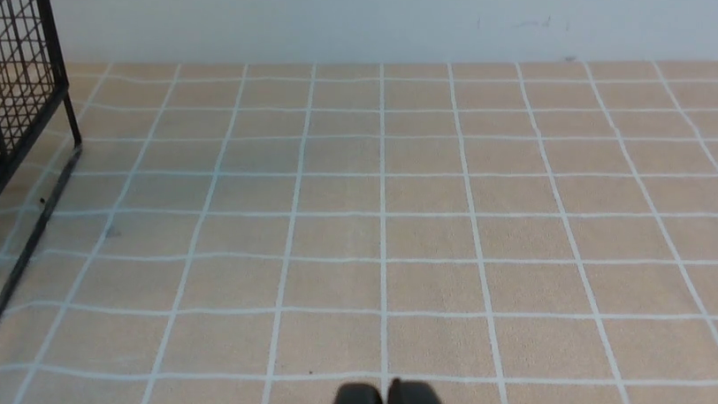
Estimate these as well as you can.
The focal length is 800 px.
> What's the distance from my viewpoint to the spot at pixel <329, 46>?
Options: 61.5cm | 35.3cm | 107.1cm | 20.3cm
61.5cm
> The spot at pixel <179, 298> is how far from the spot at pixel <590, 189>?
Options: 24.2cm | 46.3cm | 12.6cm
24.2cm
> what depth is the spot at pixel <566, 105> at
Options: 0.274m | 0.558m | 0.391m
0.558m
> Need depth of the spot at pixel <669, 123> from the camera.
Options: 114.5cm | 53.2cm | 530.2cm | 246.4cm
53.2cm
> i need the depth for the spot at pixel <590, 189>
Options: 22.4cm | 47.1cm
47.1cm
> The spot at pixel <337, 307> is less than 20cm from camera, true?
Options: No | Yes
No
